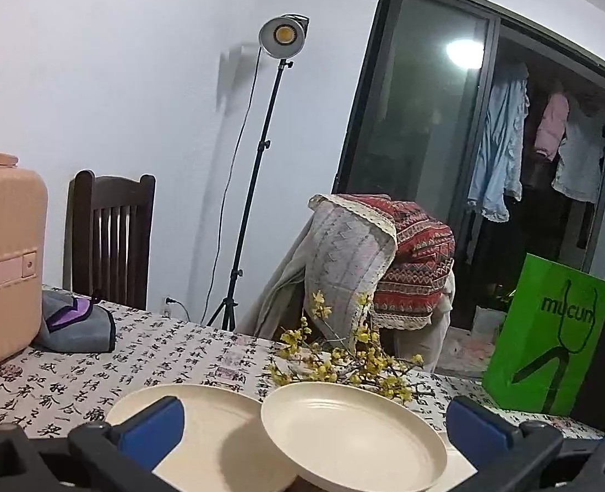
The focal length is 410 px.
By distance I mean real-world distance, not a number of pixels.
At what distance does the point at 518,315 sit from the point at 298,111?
155.6 centimetres

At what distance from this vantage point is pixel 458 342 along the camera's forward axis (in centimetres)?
339.2

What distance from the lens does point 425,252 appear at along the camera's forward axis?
3.985ft

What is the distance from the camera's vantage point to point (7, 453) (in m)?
0.071

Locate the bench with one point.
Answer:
[45,389]

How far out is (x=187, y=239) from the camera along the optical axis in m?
1.830

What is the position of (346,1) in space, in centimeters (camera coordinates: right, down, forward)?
(21.9, -132.2, 192.1)

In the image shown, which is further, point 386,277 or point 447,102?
point 447,102

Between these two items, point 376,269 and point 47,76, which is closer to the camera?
point 47,76

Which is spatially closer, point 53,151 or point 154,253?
point 53,151

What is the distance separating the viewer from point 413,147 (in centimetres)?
214.7

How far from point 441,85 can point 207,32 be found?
1.325 metres

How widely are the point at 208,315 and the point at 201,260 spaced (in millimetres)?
271

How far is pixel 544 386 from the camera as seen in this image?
63.3 cm

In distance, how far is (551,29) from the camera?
1.916 m

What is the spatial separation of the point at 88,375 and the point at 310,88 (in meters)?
1.788

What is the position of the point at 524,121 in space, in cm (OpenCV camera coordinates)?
(157.7, -94.7, 257.7)

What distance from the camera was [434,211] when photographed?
2.181 meters
